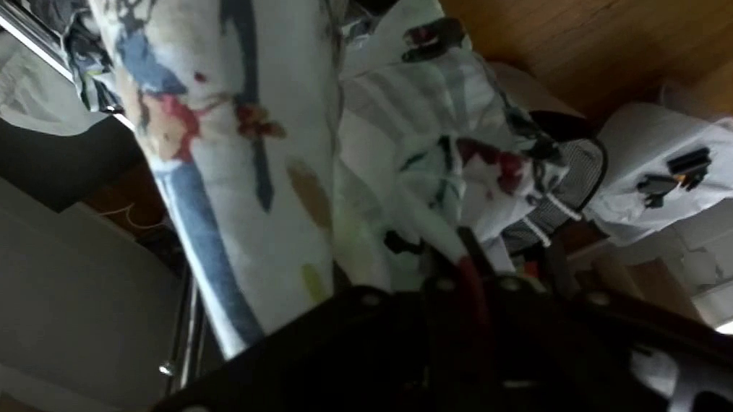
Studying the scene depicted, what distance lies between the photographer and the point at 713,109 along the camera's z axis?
5.577 feet

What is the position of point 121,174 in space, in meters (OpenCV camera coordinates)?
(-0.481, -0.062, 1.024)

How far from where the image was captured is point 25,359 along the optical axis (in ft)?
4.01

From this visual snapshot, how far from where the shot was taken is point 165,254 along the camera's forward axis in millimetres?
1832

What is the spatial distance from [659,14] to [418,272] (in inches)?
61.98

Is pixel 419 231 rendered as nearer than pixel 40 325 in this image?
Yes

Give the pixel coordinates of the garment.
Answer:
(236, 108)

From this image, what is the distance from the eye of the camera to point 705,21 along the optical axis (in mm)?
1466

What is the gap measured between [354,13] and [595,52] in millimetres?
1182

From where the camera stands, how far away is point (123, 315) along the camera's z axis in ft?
5.11

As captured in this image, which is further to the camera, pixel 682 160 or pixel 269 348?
pixel 682 160

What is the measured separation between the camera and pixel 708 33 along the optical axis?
1498mm

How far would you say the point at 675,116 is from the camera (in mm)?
1465

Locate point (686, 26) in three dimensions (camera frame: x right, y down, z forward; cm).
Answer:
(86.3, -48.6, 146.8)

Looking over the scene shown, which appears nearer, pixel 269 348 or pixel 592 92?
pixel 269 348

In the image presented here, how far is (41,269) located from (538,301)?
1543mm

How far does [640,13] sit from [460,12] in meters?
0.48

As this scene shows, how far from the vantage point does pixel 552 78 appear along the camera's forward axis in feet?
5.03
